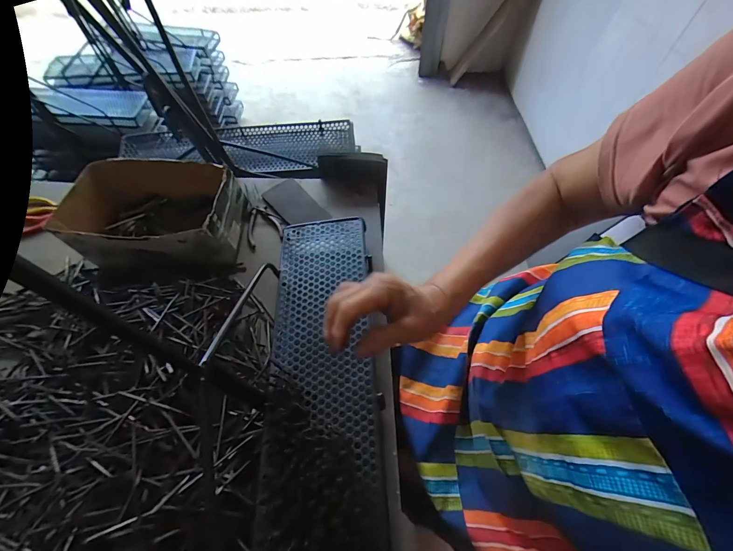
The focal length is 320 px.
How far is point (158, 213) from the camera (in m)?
0.551
